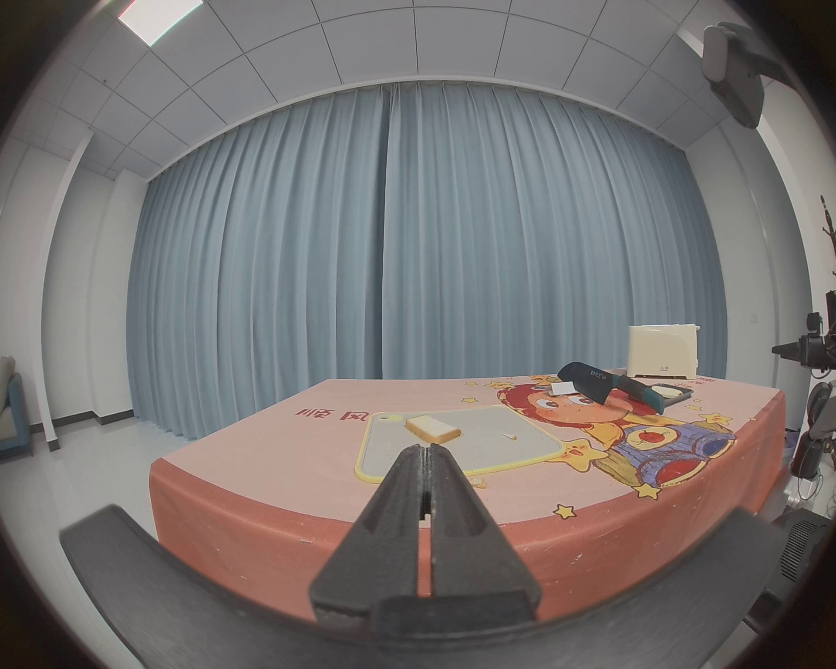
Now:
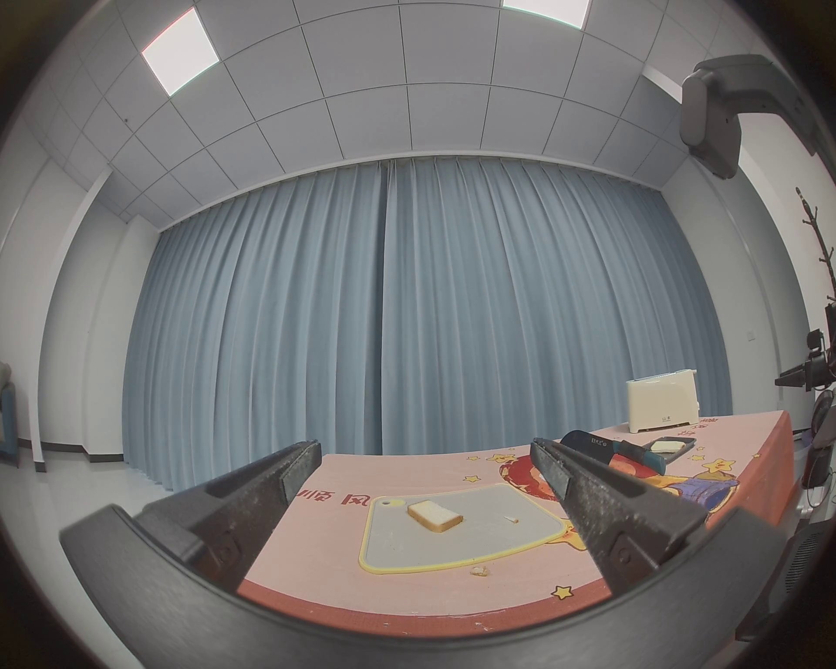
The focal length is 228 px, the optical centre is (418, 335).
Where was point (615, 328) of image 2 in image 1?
[621, 277]
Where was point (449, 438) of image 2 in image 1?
[448, 367]
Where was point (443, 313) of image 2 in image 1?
[446, 243]
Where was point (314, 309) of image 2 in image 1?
[312, 240]
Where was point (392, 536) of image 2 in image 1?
[389, 447]
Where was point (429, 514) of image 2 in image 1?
[426, 426]
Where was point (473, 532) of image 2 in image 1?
[471, 446]
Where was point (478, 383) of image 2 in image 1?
[479, 315]
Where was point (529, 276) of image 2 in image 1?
[538, 212]
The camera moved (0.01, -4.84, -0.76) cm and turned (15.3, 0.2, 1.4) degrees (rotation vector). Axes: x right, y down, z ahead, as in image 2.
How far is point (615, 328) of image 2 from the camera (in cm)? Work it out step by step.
In image 1: (621, 277)
Lens distortion: too large to triangulate
Depth by eye ≈ 124.4 cm
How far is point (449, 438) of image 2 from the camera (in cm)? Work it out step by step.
In image 1: (448, 367)
Lens distortion: small
Corrected for the turn = (448, 367) rotated by (-15.3, -0.2, -1.4) degrees = (451, 432)
Disparity in y = 432 − 438 = -6 px, too small to triangulate
Depth by eye ≈ 114.2 cm
